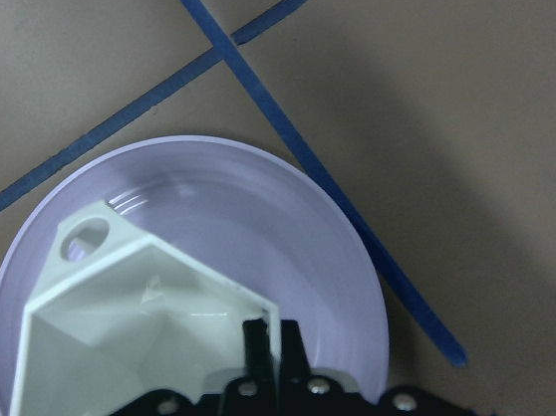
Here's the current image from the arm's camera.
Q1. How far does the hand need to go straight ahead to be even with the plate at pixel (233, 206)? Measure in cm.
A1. 9 centimetres

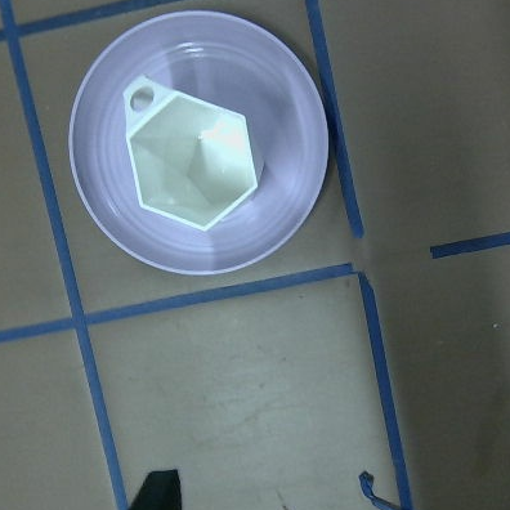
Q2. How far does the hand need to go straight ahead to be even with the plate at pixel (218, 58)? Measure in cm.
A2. 32 centimetres

